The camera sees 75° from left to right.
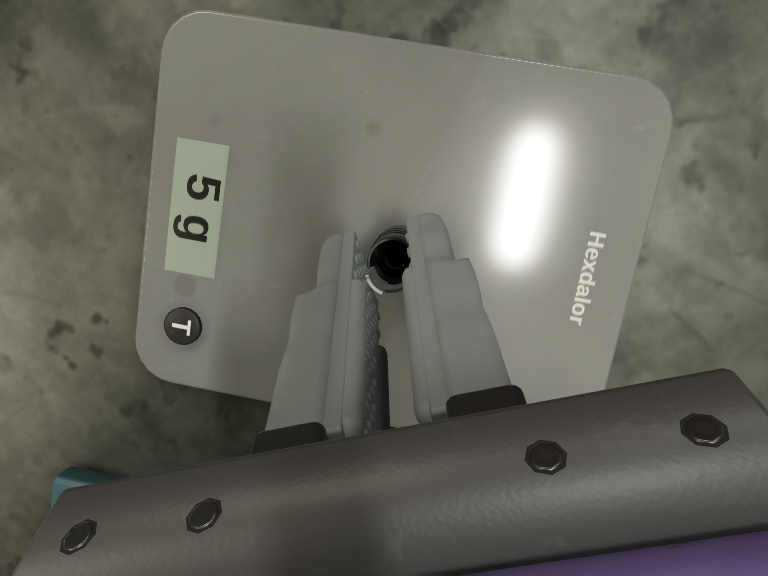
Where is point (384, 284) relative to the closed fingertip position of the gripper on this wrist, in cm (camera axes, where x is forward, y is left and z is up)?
(0.4, 0.2, -0.6)

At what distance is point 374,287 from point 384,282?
1.6 centimetres

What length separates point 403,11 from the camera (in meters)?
0.22

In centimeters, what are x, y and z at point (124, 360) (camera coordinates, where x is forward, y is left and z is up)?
(26.1, 13.5, -3.8)

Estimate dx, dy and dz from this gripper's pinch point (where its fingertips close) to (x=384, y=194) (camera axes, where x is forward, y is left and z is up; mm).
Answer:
(65, 2, 33)

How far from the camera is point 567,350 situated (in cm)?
22.2

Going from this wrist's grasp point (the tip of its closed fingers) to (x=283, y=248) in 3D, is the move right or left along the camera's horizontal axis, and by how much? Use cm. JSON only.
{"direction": "left", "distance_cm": 4.8}

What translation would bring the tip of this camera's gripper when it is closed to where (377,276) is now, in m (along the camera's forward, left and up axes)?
(0.007, 0.004, -0.004)

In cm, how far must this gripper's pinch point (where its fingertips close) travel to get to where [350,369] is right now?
6.2

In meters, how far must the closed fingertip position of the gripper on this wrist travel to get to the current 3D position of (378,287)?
0.01

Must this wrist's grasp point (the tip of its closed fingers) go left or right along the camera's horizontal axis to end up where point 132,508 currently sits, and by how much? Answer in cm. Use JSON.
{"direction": "left", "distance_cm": 3.6}

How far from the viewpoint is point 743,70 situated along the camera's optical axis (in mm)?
215

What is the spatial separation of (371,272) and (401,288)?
0.01 m

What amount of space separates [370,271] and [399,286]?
1.0 centimetres

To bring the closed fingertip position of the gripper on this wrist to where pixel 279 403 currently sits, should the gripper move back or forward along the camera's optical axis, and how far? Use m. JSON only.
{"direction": "back", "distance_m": 0.061}

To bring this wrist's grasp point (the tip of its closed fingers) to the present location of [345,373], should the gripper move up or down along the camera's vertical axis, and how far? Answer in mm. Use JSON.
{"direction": "down", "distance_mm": 24}

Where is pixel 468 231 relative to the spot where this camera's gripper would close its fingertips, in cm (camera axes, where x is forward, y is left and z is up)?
(6.4, -3.5, 1.7)

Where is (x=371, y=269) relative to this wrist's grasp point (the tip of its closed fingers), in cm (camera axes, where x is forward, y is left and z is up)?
(0.0, 0.6, -0.2)

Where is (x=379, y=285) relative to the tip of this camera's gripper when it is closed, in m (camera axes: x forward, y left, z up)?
(-0.002, 0.004, -0.007)

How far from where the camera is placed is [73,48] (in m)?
0.24
